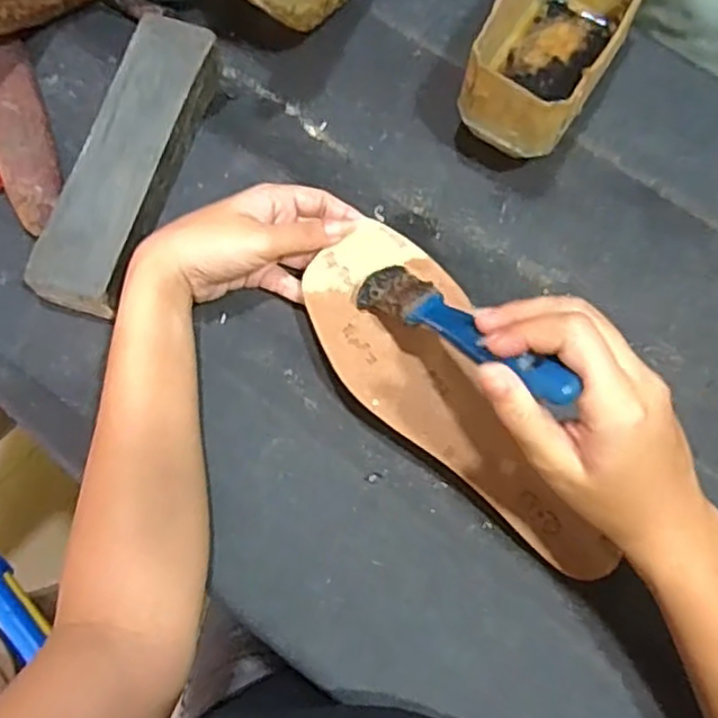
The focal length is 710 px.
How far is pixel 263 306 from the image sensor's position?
443mm

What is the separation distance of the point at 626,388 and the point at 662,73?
31.6 cm

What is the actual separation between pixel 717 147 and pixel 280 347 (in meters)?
0.32

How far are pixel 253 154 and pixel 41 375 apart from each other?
19.6cm

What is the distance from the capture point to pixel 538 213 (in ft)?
1.60

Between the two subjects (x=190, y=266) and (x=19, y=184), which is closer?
(x=190, y=266)

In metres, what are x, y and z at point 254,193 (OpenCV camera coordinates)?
(-0.060, -0.096, 0.410)

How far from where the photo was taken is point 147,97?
44.5cm

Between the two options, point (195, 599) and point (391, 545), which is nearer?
point (195, 599)

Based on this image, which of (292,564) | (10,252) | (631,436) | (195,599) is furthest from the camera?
(10,252)

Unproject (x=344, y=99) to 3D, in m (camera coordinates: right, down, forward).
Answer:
(-0.010, -0.188, 0.515)

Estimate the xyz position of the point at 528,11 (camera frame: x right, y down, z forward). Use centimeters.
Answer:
(11.5, -23.7, 48.4)

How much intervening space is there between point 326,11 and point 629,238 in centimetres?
25.3

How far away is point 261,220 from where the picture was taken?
41.0cm

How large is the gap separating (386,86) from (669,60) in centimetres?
19.4

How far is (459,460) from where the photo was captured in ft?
1.28

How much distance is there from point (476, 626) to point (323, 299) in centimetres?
20.3

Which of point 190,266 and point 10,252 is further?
point 10,252

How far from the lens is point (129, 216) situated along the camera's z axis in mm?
422

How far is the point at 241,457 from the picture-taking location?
42.0 cm

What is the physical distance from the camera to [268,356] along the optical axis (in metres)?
0.44

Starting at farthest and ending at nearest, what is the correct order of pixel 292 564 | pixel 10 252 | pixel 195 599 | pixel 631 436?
1. pixel 10 252
2. pixel 292 564
3. pixel 195 599
4. pixel 631 436

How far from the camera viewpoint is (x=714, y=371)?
1.509 ft
